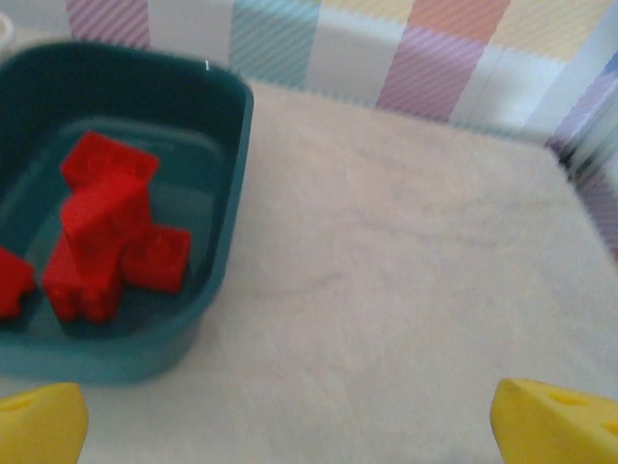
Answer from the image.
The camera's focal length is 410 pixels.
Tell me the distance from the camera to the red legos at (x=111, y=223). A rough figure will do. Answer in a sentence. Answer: The camera is separated from the red legos at (x=111, y=223) by 20cm.
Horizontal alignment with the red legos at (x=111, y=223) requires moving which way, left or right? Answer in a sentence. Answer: With the gripper as reference, the red legos at (x=111, y=223) sits to the left.
